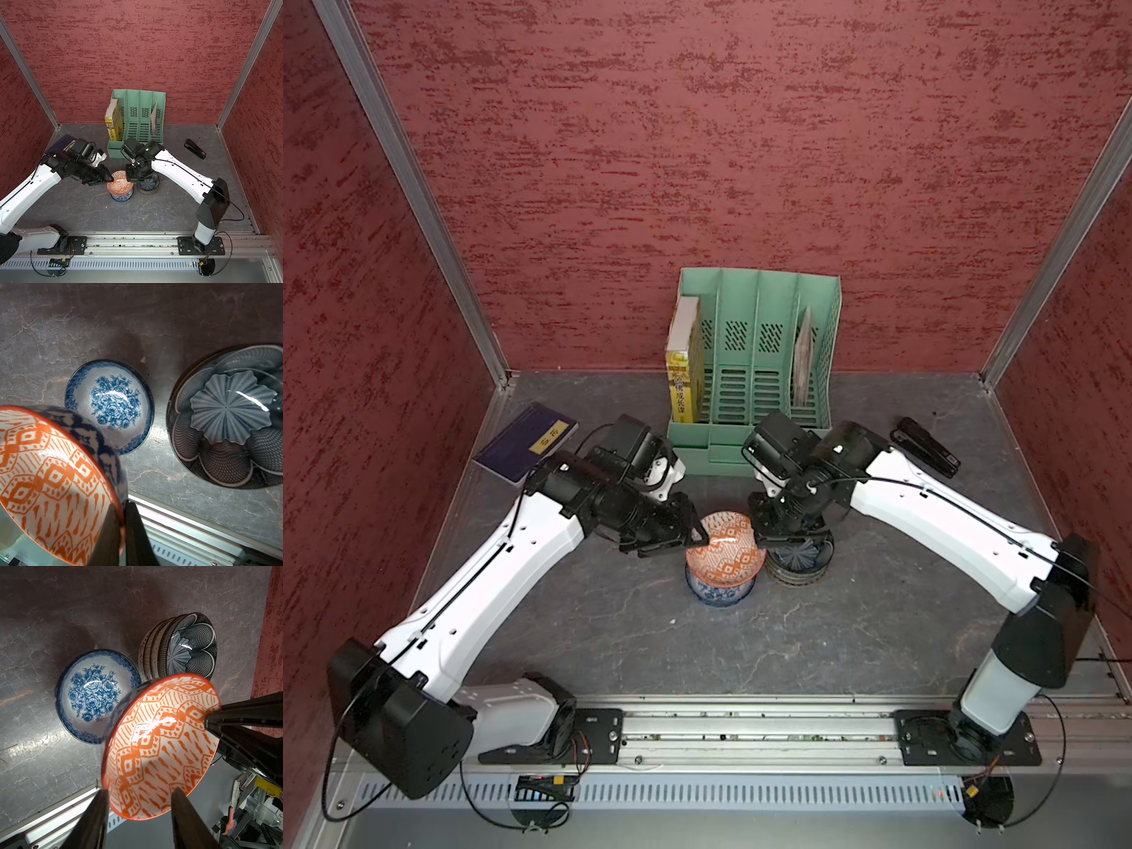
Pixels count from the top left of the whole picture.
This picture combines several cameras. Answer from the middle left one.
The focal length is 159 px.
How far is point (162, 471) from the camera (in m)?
0.29
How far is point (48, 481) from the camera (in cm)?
15.1
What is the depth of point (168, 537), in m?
0.33
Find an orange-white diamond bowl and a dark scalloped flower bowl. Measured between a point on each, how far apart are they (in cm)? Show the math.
Orange-white diamond bowl: at (49, 474), depth ≈ 15.1 cm
Dark scalloped flower bowl: at (252, 415), depth ≈ 15.7 cm
Offset in the image plane ≈ 20.6 cm
Depth offset = 15.7 - 15.1 = 0.6 cm
Total distance = √(offset in the image plane² + depth offset²) = √(20.6² + 0.6²) = 20.6 cm
